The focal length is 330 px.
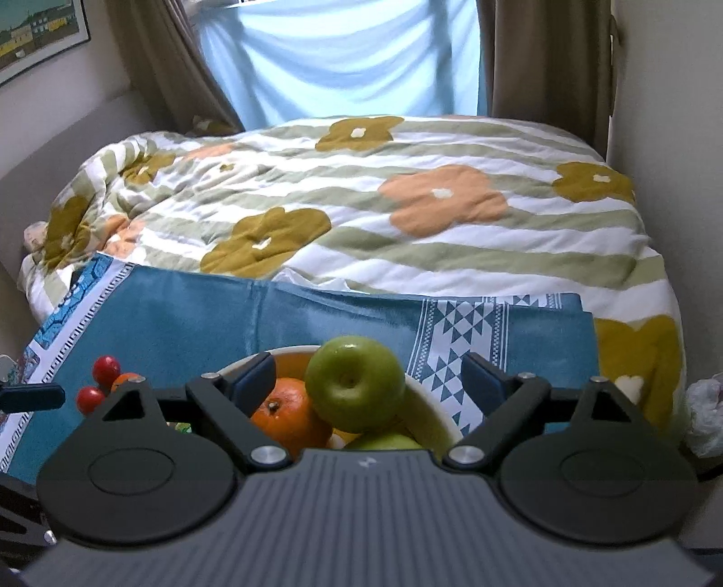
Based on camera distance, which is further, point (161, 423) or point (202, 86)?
point (202, 86)

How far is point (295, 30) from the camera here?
3.837 ft

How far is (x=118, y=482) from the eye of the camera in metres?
0.039

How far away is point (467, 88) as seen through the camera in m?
1.216

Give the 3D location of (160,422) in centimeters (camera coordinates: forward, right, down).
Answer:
(6.1, -4.7, 3.3)

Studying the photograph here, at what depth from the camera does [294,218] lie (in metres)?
0.732

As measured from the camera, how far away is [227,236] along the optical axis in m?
0.762

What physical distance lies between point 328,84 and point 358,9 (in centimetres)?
38.4

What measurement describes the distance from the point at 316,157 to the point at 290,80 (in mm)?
694

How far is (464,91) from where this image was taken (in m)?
1.230

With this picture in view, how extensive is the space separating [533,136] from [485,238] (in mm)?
527

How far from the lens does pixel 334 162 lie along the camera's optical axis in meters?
0.916

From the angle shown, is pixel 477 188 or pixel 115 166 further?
pixel 115 166

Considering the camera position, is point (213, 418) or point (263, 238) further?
point (263, 238)

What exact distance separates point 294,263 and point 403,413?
1.548ft

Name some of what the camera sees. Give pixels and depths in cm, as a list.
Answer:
- apple (355, 388): 15.5 cm
- bowl (433, 406): 17.5 cm

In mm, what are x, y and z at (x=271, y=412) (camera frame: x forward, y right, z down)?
(170, -52, 74)

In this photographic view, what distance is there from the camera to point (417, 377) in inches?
9.13
